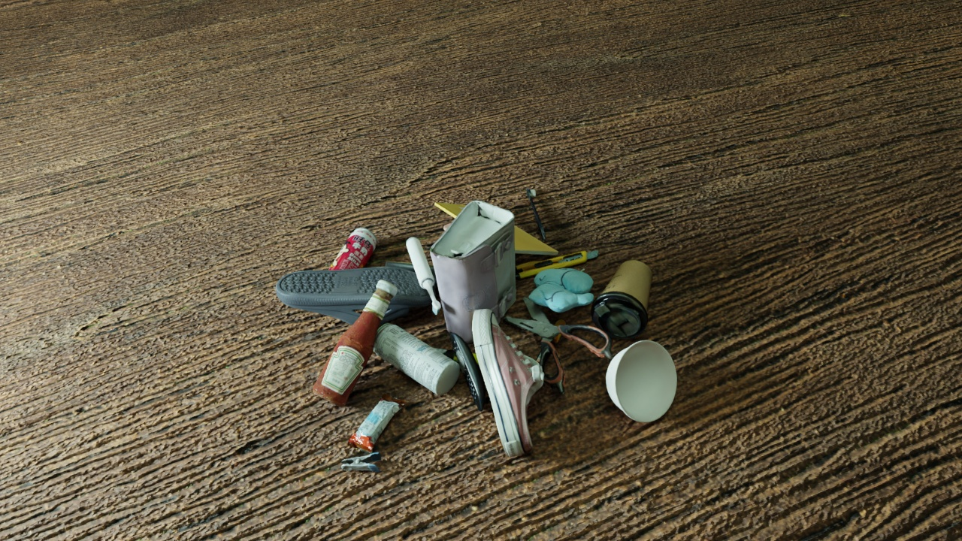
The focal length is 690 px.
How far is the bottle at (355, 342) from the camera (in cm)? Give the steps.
Edges: (389, 282), (327, 399)
Real size across the view: about 20.8 cm
Size in the image = sqrt((389 - 327)^2 + (399 - 282)^2) = 132 px
Distance from the camera = focal length * real size / size in the image = 690 * 20.8 / 132 = 108.7 cm
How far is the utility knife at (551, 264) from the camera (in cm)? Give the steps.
Edges: (516, 272), (598, 252)
Real size across the view: about 15.5 cm
Size in the image = sqrt((598 - 516)^2 + (272 - 252)^2) = 84 px
Distance from the camera = focal length * real size / size in the image = 690 * 15.5 / 84 = 127.3 cm
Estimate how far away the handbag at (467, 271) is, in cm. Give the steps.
Edges: (470, 202), (471, 341)
Real size across the view: about 22.8 cm
Size in the image = sqrt((471 - 470)^2 + (341 - 202)^2) = 139 px
Distance from the camera = focal length * real size / size in the image = 690 * 22.8 / 139 = 113.2 cm
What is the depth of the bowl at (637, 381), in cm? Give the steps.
Edges: (643, 340), (643, 423)
Real size across the view: about 12.4 cm
Size in the image = 423 - 340 = 83 px
Distance from the camera = focal length * real size / size in the image = 690 * 12.4 / 83 = 103.1 cm
